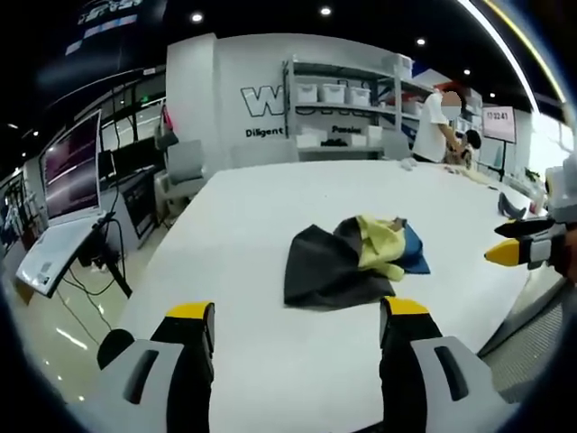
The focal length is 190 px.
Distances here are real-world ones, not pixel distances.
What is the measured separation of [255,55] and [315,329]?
3.077 metres

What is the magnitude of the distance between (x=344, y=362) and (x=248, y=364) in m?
0.113

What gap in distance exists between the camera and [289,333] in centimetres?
21.4

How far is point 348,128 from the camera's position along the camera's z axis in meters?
2.715

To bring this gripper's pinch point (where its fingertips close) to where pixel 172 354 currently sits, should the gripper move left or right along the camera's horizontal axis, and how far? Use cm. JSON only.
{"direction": "left", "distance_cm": 4.4}

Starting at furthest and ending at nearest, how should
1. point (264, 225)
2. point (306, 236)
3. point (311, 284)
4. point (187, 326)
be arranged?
1. point (264, 225)
2. point (306, 236)
3. point (311, 284)
4. point (187, 326)

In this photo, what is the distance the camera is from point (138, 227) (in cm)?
156.3

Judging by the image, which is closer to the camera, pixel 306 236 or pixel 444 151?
pixel 306 236

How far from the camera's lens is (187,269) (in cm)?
32.3

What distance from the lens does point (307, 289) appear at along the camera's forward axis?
26.6 centimetres

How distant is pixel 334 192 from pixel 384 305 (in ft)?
1.905

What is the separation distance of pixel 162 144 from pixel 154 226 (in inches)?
41.00

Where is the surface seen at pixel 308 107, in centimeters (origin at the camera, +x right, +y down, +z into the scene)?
(22.9, -156.3, 243.9)

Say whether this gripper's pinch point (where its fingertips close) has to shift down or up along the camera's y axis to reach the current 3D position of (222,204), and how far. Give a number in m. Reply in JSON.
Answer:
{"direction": "up", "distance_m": 0.090}

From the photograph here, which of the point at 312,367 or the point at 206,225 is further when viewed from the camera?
the point at 206,225

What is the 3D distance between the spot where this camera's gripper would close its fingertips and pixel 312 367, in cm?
13.2

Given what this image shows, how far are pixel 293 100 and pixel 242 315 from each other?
7.058 ft

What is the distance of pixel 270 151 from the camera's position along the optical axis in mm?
1199

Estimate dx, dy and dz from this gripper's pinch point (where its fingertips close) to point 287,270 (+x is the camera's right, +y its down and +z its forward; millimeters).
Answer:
(-7, 38, 183)

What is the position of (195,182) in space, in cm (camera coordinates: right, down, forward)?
(-113.6, -39.2, 199.9)

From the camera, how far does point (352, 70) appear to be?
1.923m

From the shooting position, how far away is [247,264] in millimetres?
340

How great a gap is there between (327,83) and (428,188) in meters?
2.515

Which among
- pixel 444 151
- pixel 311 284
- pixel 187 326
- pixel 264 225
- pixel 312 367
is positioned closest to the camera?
pixel 187 326

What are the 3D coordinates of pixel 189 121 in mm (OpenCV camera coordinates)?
(-1341, -1236, 2006)

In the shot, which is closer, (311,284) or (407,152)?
(311,284)

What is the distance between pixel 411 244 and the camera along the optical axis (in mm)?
302
